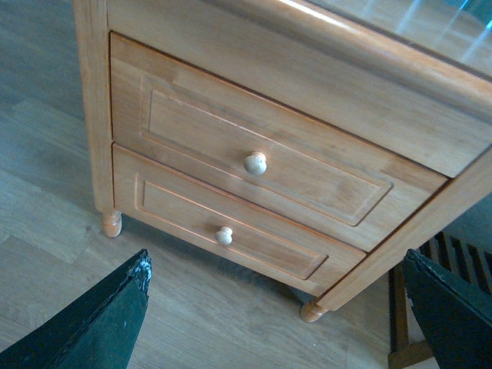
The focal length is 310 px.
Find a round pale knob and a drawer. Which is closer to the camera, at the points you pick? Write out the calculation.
Round pale knob: at (255, 163), depth ≈ 33.3 cm
Drawer: at (152, 192), depth ≈ 44.9 cm
Comparison: 33.3 < 44.9
Closer to the camera: round pale knob
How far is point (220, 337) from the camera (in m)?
0.530
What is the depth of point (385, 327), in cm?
63.0
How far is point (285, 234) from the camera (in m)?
0.426
